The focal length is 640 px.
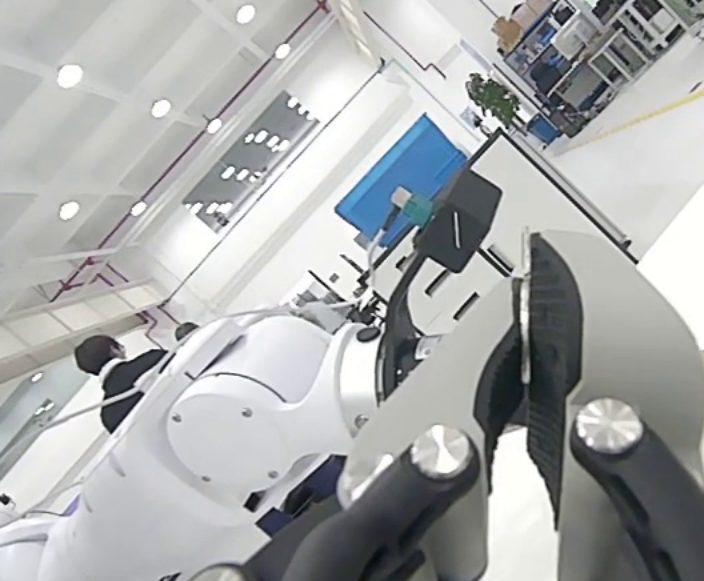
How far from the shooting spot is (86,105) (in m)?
5.43

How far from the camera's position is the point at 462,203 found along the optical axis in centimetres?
33.6

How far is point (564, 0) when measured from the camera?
5.75 m

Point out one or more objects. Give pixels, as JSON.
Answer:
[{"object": "key", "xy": [520, 339]}]

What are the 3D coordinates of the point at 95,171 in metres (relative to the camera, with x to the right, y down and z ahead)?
(-2.230, -1.089, 6.178)

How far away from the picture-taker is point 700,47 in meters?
4.80

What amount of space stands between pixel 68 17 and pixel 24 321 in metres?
3.03

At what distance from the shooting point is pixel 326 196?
6.49 metres

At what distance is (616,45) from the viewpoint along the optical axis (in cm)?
585.2

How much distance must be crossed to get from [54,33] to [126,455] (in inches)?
194.24

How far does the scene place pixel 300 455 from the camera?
40.0cm

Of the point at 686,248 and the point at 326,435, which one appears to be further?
the point at 686,248

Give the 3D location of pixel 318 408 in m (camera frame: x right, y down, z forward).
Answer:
(-0.016, 0.068, 0.388)

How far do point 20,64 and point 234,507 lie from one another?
4928 millimetres

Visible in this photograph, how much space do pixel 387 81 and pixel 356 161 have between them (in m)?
0.87

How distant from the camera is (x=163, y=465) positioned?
42.4cm
